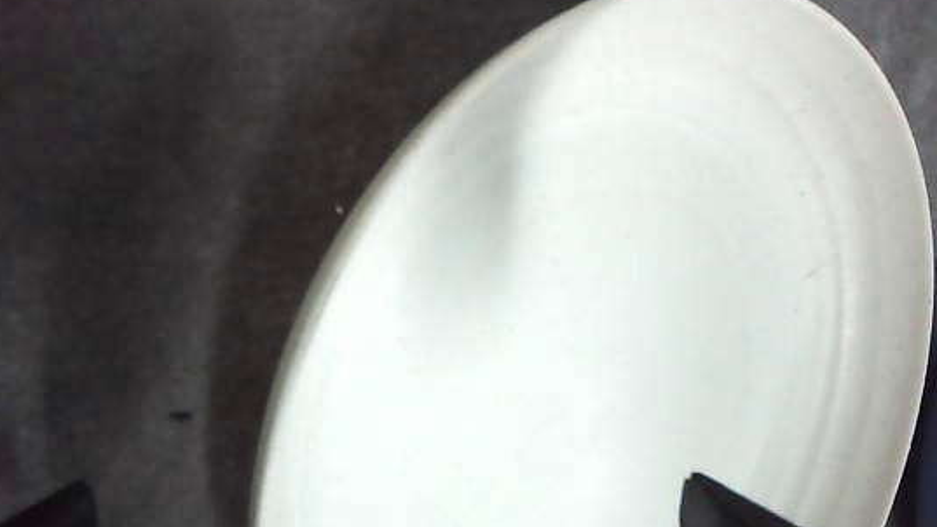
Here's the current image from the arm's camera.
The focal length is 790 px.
Estimate how far the white plate at (588, 381) sits to the left or right of the gripper tips.
Answer: right 4.6 cm
From the fingertips, how far forward (along the gripper axis) is the white plate at (588, 381)?
Answer: about 6.5 cm
